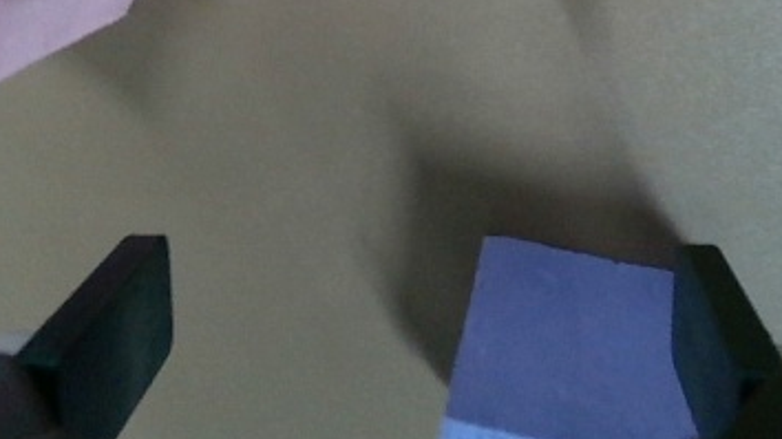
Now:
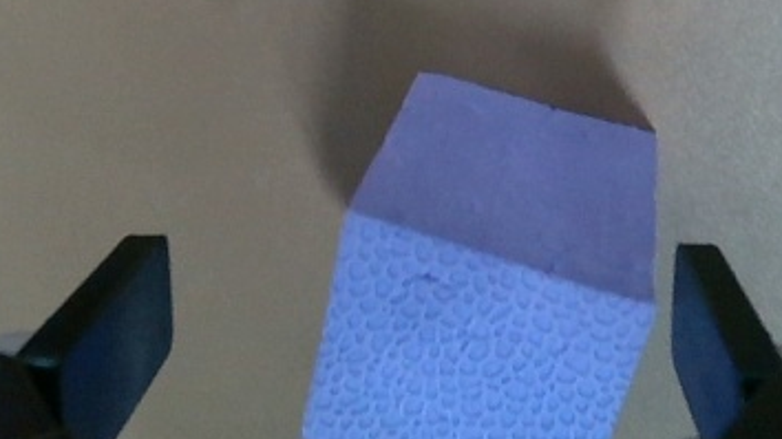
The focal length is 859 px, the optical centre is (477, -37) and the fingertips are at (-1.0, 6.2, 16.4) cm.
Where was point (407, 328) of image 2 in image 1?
out of view
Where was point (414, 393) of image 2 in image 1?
out of view
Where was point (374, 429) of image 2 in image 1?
out of view
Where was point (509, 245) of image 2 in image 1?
[596, 437]
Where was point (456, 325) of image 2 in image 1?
out of view
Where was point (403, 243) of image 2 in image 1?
out of view
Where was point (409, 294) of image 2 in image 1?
out of view
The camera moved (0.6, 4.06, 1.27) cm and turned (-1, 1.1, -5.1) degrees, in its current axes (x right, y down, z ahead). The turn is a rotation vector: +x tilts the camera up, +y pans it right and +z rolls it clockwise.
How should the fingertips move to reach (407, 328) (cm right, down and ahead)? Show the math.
In image 1: out of view, so can't triangulate
Depth ≈ 16.1 cm
Right of the camera = (x - centre x) * depth / focal length = (407 - 477) * 16.1 / 859 = -1.3 cm
Down from the camera = (y - centre y) * depth / focal length = (328 - (-37)) * 16.1 / 859 = 6.8 cm
Offset = (right, down, depth) - fingertips = (-1.3, 6.8, 16.1) - (-1.0, 6.2, 16.4) = (-0.3, 0.6, -0.3) cm
Would the fingertips close on that exact spot? yes
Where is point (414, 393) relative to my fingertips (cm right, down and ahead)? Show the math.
In image 1: out of view, so can't triangulate
Depth ≈ 16.5 cm
Right of the camera = (x - centre x) * depth / focal length = (414 - 477) * 16.5 / 859 = -1.2 cm
Down from the camera = (y - centre y) * depth / focal length = (393 - (-37)) * 16.5 / 859 = 8.3 cm
Offset = (right, down, depth) - fingertips = (-1.2, 8.3, 16.5) - (-1.0, 6.2, 16.4) = (-0.2, 2.1, 0.1) cm
Would the fingertips close on that exact spot? no
